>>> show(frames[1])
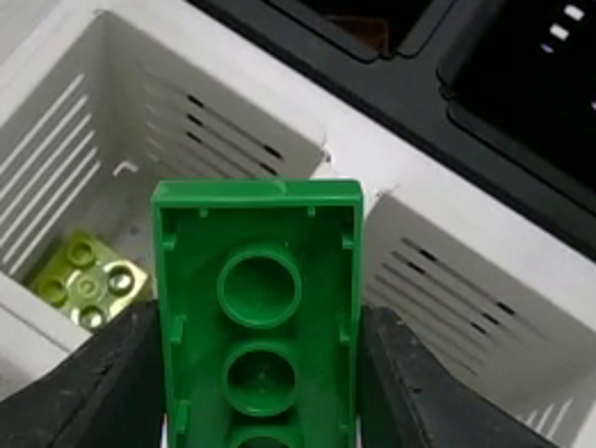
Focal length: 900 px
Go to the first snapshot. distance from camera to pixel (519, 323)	252 mm
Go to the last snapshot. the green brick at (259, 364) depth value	148 mm
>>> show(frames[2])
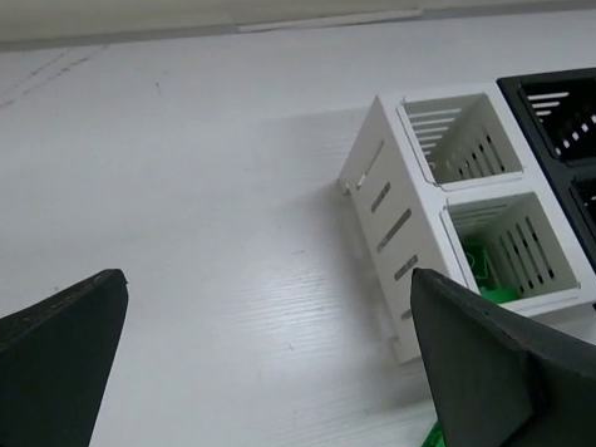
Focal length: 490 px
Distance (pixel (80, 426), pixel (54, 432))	13 mm
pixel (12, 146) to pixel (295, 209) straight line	274 mm
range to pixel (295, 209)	472 mm
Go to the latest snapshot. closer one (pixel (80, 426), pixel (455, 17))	pixel (80, 426)
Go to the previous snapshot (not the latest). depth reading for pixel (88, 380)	108 mm
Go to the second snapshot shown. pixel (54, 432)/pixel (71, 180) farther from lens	pixel (71, 180)
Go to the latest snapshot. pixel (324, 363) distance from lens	414 mm
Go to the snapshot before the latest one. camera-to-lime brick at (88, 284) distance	303 mm
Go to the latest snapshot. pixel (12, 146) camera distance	455 mm
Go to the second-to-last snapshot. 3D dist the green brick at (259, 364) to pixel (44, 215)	170 mm
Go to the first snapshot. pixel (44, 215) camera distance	297 mm
